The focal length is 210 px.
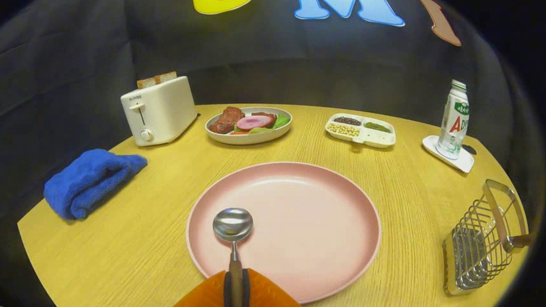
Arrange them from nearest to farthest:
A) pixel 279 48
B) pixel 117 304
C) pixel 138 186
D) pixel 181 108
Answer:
pixel 117 304 < pixel 138 186 < pixel 181 108 < pixel 279 48

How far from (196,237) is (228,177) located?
0.109 m

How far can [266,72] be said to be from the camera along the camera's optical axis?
2.242 feet

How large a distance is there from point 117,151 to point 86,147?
1.403ft

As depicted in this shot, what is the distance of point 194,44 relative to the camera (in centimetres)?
68.5

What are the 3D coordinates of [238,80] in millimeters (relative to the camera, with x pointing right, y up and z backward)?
(-117, 315, -732)

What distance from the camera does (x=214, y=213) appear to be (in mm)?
238

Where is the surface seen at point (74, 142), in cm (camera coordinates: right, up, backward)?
(-86.3, 11.3, -62.4)

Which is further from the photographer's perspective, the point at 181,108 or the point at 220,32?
the point at 220,32

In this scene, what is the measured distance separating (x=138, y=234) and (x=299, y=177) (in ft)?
0.794

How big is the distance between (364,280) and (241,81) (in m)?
0.756

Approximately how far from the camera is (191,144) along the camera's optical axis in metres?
0.480

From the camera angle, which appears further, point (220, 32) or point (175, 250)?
point (220, 32)

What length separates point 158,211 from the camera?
256 mm

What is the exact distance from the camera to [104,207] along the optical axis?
264 millimetres

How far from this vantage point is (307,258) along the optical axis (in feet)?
0.584

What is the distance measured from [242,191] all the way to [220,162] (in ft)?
0.405

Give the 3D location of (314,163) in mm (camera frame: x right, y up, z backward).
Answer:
(72, -17, -362)

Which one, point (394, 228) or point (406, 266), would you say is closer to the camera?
point (406, 266)

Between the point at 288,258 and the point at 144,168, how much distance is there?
365 mm

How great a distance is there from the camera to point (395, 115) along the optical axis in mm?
603

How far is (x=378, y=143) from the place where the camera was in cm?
39.6

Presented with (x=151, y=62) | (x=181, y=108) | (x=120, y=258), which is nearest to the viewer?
(x=120, y=258)
